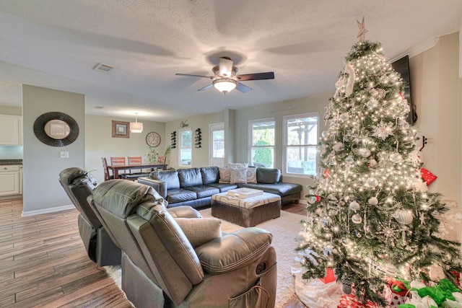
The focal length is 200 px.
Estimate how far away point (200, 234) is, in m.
1.247
